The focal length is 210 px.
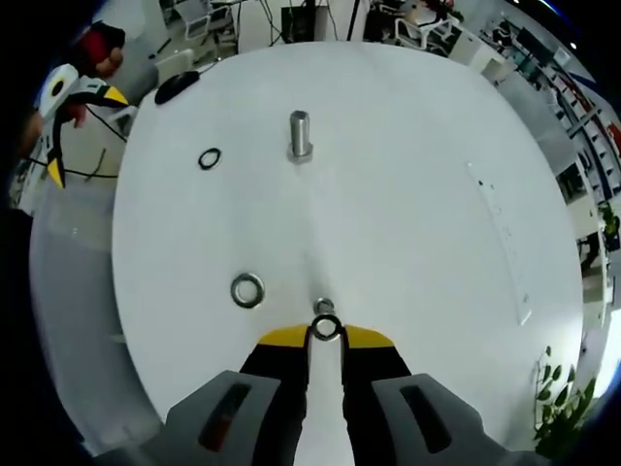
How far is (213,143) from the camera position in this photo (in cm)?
23.6

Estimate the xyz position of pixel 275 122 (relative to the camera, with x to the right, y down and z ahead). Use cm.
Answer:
(-5.9, -15.8, 24.9)

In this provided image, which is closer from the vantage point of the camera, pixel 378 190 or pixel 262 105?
pixel 378 190

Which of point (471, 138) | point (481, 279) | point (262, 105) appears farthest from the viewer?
point (471, 138)

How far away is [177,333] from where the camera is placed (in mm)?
173

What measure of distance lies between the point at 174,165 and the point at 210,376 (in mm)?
272

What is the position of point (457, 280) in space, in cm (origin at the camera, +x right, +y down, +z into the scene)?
(17.3, 5.3, 20.9)

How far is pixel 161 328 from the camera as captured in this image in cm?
17.1

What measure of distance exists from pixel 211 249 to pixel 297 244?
3.71 inches

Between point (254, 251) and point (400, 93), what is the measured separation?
14.44 inches

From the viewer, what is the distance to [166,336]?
0.557 feet

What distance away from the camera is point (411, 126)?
268mm

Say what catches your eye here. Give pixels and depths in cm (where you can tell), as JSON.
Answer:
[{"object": "small bolt", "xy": [323, 307], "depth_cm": 19.0}, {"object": "washer", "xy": [325, 328]}]

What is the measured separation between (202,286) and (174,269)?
0.044 meters

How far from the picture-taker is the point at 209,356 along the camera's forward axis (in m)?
0.170

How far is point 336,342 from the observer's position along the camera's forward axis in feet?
0.606

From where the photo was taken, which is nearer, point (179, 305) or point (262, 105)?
point (179, 305)

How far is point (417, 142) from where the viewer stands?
10.18 inches
